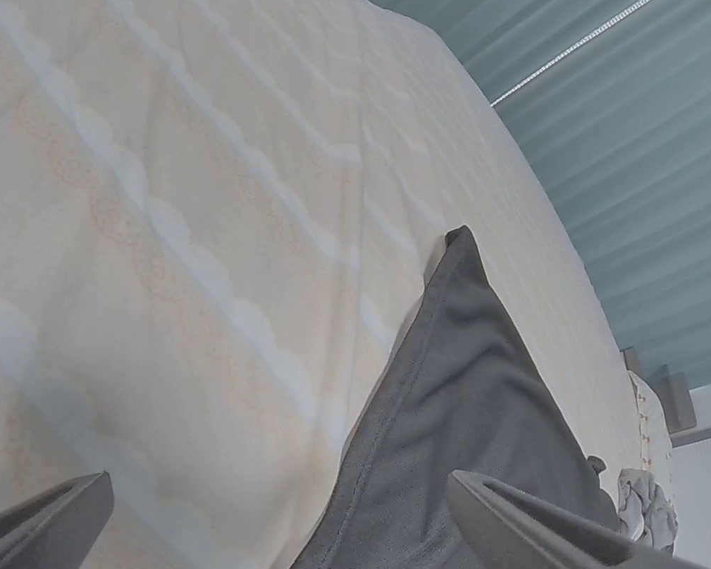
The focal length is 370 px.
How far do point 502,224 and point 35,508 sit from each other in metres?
0.561

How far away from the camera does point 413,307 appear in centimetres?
24.3

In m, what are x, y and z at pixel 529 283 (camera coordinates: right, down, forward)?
(0.247, -0.003, 0.507)

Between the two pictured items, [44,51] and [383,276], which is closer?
[44,51]

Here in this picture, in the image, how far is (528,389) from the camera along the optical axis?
0.340 meters

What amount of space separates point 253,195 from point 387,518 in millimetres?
173

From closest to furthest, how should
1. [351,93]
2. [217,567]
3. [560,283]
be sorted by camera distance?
[217,567] → [351,93] → [560,283]

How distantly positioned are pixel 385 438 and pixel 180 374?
0.106 m

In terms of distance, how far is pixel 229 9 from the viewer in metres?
0.244

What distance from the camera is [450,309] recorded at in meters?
0.260

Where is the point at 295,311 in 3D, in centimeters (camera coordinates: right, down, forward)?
(-2.8, 1.3, 17.0)

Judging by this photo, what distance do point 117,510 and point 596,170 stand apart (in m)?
1.703

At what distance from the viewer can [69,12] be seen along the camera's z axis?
13.1 cm

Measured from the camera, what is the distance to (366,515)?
148 millimetres

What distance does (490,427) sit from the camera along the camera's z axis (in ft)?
0.841

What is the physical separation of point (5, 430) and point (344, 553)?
5.32 inches

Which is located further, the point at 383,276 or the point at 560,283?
the point at 560,283

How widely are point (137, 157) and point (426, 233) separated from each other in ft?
0.737

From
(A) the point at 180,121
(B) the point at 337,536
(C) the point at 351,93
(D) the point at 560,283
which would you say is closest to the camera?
(B) the point at 337,536

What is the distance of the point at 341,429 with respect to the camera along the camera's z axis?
0.527 ft

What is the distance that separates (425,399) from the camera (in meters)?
0.205

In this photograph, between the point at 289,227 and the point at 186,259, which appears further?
the point at 289,227

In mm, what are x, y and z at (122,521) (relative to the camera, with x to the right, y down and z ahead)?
(-69, 74, 84)
